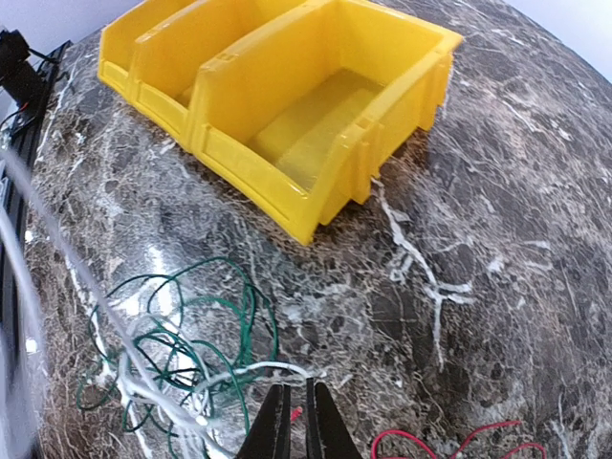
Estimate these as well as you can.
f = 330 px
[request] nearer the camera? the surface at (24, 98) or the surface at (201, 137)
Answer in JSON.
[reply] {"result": "surface at (201, 137)"}
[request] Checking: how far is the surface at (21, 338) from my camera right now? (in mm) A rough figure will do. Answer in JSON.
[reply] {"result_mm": 218}
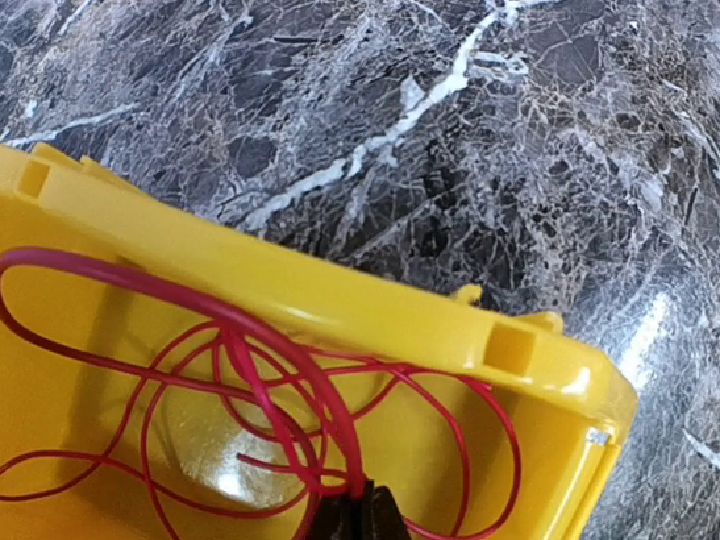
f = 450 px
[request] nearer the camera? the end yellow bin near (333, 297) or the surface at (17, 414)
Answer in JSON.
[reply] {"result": "end yellow bin near (333, 297)"}
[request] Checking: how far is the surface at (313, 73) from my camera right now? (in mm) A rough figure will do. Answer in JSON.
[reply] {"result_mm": 152}
